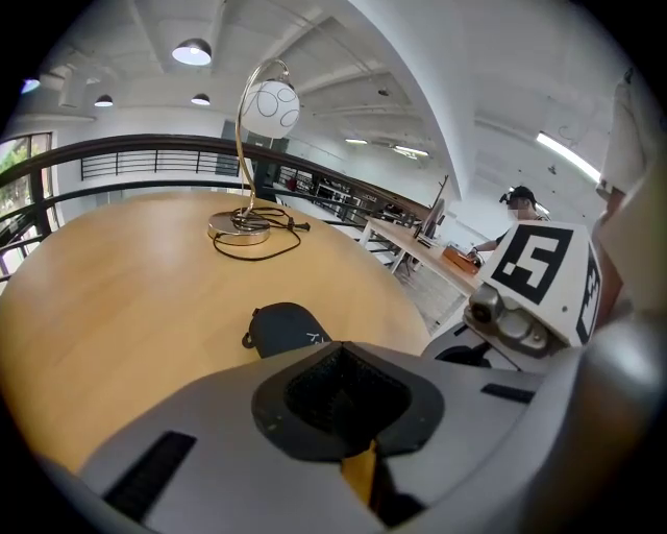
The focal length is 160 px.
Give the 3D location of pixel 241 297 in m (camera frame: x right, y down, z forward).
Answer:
(-0.136, 0.047, 0.205)

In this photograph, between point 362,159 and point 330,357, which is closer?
point 330,357

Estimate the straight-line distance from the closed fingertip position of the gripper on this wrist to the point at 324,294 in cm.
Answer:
17.1

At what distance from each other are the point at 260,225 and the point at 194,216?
0.206 metres

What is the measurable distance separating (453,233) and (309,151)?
20.643 feet

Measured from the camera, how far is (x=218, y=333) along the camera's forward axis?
0.490 feet

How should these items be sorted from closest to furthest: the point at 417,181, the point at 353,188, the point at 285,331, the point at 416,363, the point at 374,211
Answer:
the point at 416,363
the point at 285,331
the point at 353,188
the point at 374,211
the point at 417,181

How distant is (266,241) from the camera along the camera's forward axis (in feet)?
1.193

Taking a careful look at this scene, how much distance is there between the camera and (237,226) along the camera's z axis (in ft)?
1.058

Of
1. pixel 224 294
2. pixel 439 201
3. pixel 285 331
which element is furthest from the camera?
pixel 439 201

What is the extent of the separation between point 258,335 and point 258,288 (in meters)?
0.114

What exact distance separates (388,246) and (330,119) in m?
5.491

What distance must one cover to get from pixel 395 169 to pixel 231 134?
6.260 m

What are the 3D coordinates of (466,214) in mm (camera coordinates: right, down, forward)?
(4287, -1681, 4138)

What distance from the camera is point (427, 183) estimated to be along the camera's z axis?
4.752 meters

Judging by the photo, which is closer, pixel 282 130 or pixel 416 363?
pixel 416 363

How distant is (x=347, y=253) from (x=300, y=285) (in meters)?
0.231

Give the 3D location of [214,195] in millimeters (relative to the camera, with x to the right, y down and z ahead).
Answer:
(-500, -289, 522)

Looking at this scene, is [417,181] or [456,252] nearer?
[456,252]

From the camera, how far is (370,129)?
175.60 inches

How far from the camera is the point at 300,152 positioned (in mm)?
5515

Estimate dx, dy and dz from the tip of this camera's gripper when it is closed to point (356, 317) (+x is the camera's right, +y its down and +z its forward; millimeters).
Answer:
(29, 35, 149)

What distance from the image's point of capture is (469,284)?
72.3 centimetres

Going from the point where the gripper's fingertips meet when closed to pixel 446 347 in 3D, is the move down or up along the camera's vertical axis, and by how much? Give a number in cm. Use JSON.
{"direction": "down", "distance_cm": 2.0}

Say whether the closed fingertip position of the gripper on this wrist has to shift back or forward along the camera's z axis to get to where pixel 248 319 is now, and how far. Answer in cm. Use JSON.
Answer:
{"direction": "forward", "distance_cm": 7.2}

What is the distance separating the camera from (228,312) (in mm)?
178

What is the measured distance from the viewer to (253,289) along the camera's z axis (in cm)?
22.7
